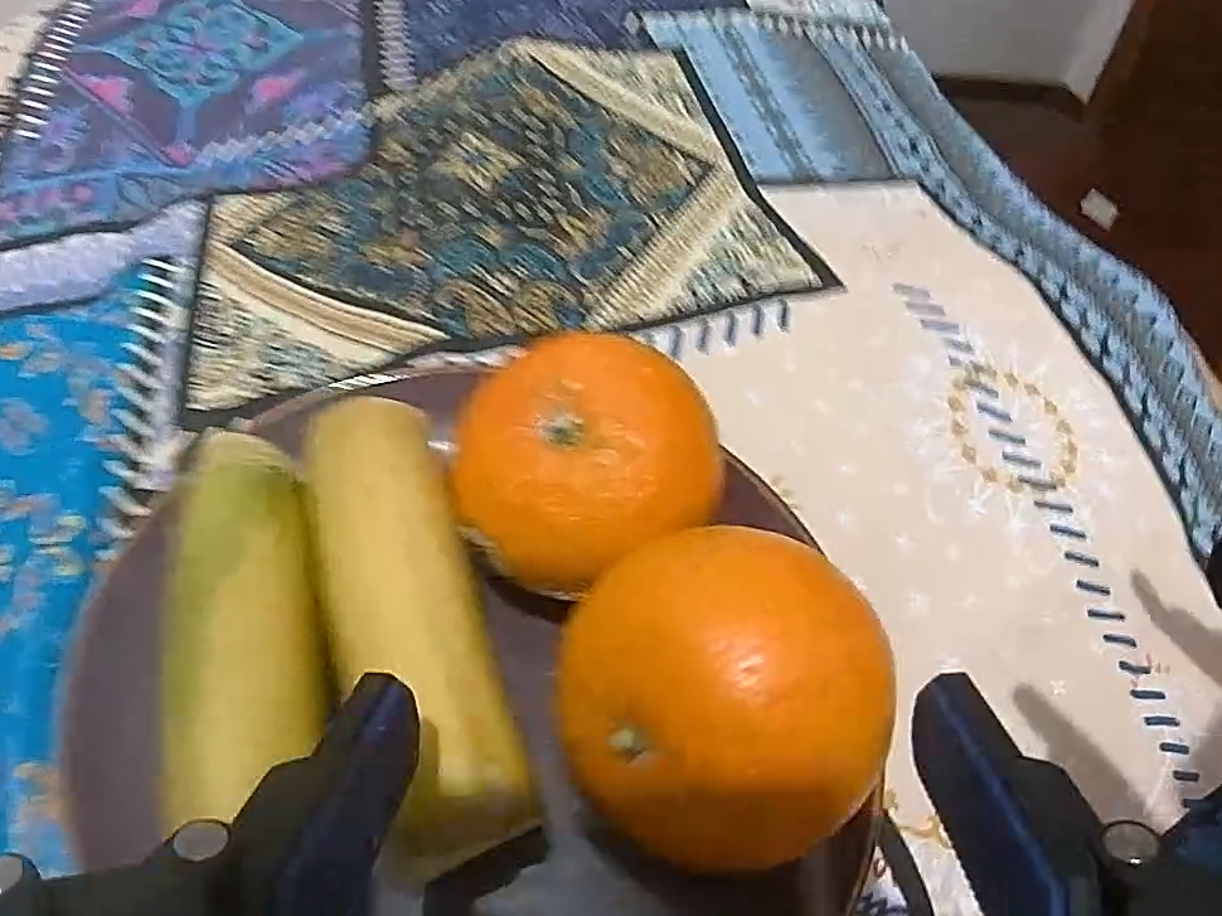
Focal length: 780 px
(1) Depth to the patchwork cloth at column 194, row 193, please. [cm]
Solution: 27.2 cm
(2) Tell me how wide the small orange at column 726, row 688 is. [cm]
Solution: 6.2 cm
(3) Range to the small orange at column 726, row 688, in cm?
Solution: 12.4 cm
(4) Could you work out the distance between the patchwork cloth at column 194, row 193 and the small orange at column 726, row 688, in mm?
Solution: 304 mm
